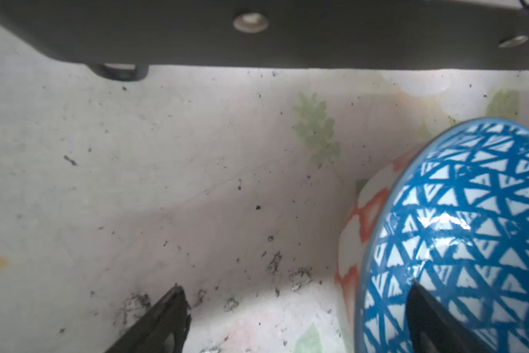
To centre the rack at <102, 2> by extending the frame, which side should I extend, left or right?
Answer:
left
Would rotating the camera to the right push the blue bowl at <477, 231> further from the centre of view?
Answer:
no
